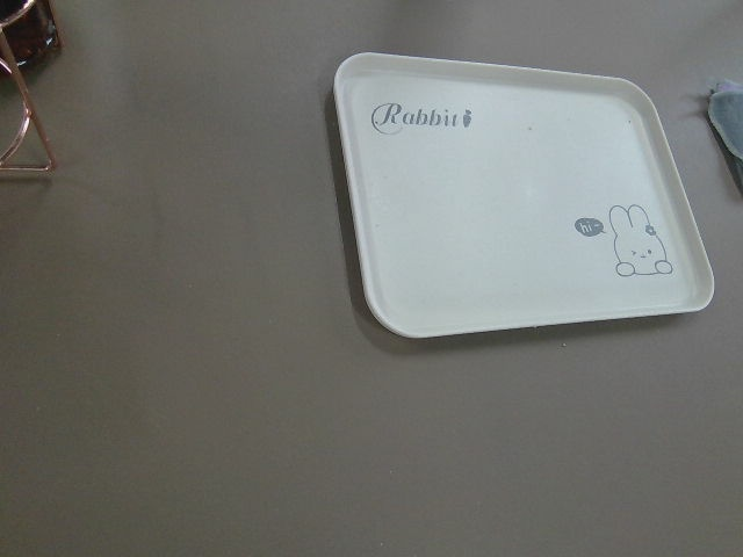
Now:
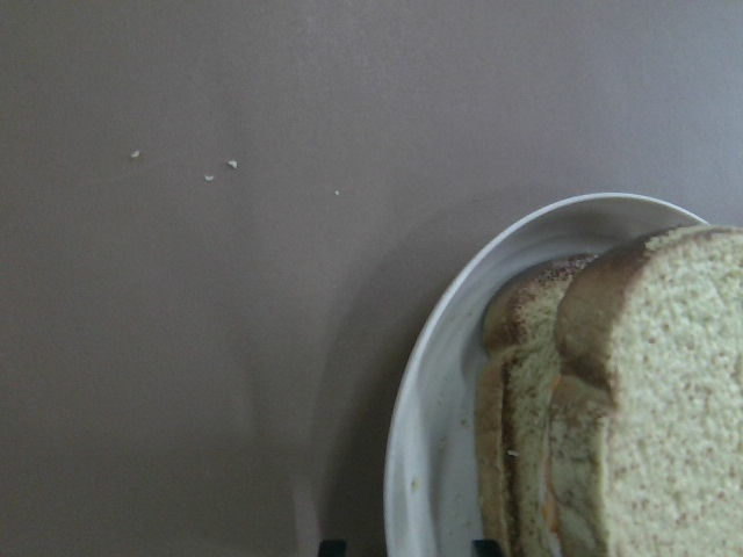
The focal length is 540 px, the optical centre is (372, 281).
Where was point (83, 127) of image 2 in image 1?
out of view
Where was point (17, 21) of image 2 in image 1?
out of view
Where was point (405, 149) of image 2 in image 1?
out of view
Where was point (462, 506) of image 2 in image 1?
out of view
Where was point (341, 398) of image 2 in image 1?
out of view
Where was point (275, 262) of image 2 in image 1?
out of view
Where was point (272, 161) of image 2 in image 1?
out of view
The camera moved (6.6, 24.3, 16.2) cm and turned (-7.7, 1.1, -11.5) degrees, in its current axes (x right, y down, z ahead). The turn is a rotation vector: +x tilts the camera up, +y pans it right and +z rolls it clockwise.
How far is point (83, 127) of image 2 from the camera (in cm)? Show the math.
Same point in image 1: out of view, so can't triangulate
Estimated depth ≈ 15.8 cm
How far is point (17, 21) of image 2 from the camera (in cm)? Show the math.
Same point in image 1: out of view, so can't triangulate
Estimated depth ≈ 15.5 cm
